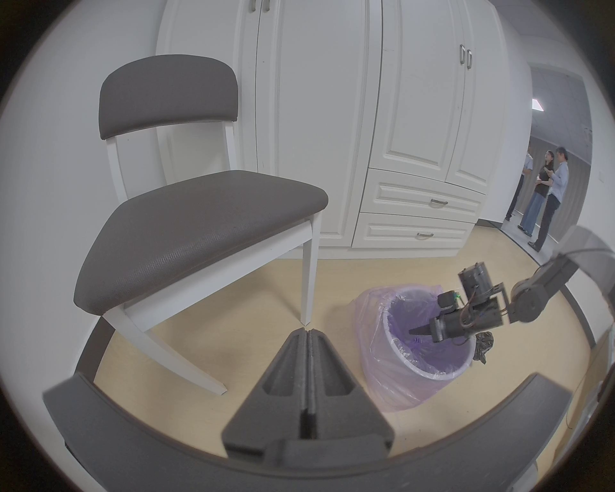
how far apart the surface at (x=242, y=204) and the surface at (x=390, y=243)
approximately 747mm
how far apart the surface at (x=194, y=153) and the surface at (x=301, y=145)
approximately 385mm
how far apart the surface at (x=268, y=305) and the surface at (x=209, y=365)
approximately 285mm
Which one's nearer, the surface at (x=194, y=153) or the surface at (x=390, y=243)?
the surface at (x=194, y=153)
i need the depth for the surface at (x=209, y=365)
approximately 382mm
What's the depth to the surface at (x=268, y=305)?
approximately 583mm
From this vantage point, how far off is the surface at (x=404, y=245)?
approximately 782mm
